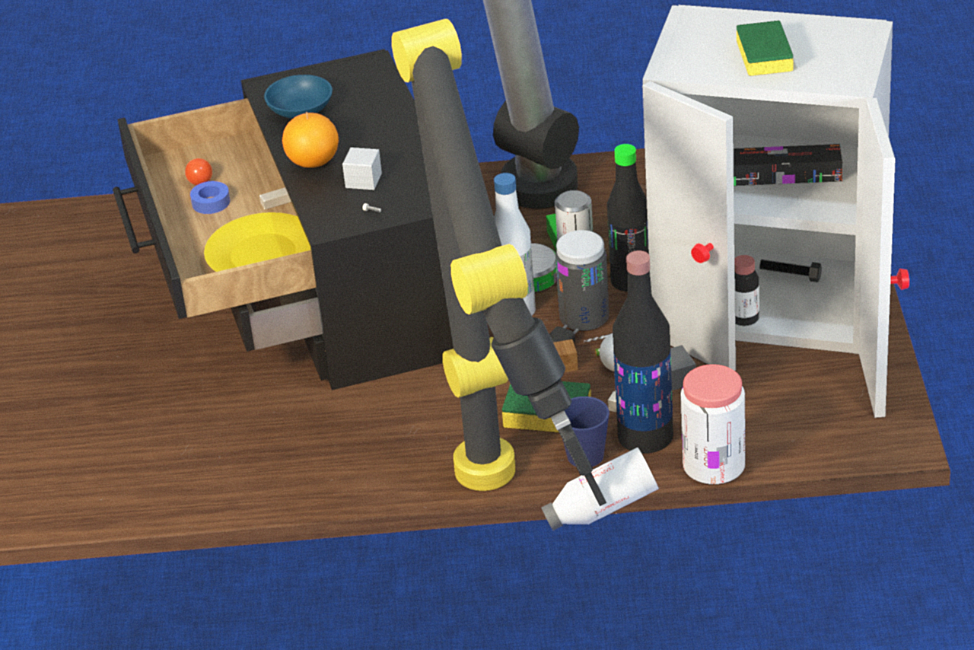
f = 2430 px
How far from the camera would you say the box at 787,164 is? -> About 3.36m
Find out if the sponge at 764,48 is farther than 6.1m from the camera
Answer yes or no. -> No
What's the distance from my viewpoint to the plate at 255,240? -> About 3.43m
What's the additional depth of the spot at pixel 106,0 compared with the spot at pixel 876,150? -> About 3.05m
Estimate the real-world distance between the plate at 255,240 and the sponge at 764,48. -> About 0.77m
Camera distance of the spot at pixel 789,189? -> About 3.37m
